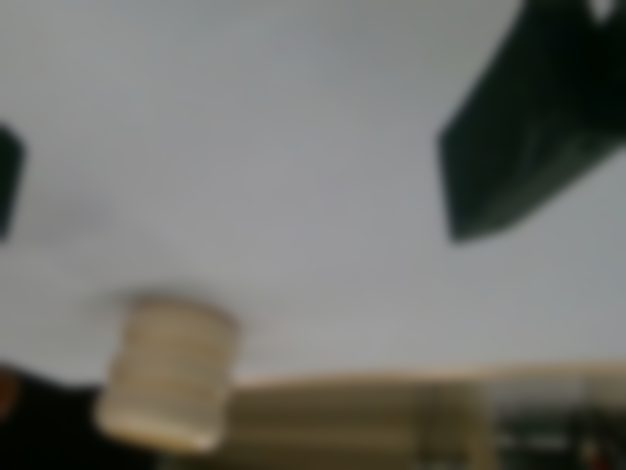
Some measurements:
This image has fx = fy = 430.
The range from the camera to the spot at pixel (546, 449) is 3.118 m.
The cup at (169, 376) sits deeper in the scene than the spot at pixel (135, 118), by 0.123 m.
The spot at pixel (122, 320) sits 0.395 m from the camera.
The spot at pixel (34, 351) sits 0.507 m from the camera.
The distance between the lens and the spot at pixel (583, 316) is 0.302 m.
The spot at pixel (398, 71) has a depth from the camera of 0.159 m.
